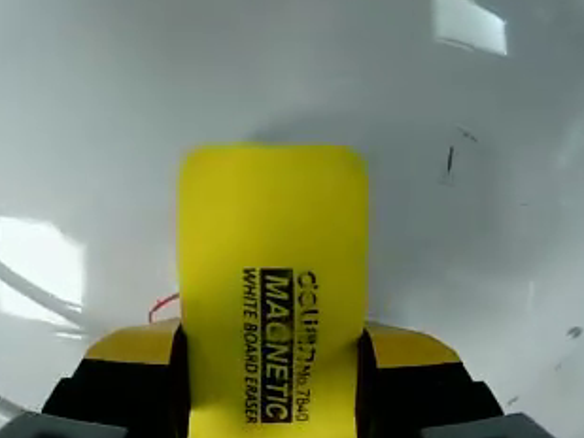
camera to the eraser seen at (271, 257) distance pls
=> about 105 mm
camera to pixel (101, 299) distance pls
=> about 148 mm
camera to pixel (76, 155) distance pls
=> about 141 mm
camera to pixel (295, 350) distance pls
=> about 106 mm
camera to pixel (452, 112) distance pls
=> about 166 mm
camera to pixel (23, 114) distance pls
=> about 136 mm
